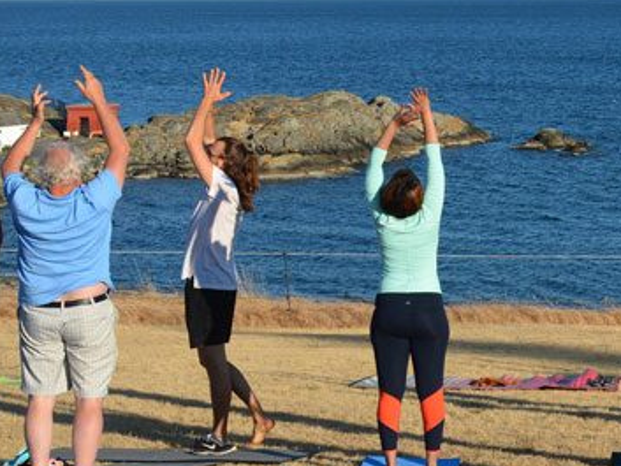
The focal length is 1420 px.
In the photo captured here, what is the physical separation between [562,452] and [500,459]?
20.9 inches

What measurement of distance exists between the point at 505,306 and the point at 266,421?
12.5 meters

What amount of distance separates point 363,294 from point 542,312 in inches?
741

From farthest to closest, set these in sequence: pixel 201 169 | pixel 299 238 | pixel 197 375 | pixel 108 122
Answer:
pixel 299 238 > pixel 197 375 > pixel 201 169 > pixel 108 122

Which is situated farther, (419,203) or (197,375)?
(197,375)

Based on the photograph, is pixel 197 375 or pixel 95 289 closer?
pixel 95 289

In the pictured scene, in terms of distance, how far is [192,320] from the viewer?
389 inches

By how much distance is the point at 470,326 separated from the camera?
20713mm

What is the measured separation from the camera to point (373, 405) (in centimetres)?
1249

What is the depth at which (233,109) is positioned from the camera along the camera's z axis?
7496 centimetres

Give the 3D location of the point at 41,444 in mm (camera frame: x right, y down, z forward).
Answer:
(-1506, 1204, 8533)

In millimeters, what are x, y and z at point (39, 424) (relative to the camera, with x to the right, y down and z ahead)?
(-1506, 1086, 8475)

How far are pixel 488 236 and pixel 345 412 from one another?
3802 centimetres

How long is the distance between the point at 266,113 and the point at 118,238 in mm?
23231

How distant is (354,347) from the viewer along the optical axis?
18.2 meters

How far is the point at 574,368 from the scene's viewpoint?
52.9ft

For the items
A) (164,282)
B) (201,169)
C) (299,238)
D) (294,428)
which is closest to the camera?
(201,169)

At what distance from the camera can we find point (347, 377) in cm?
1486

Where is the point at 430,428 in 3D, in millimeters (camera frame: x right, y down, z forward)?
(748, 1224, 8919)

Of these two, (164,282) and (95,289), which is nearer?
(95,289)

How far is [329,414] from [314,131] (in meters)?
59.4

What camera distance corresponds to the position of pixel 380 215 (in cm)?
857

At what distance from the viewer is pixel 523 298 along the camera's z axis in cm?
3925
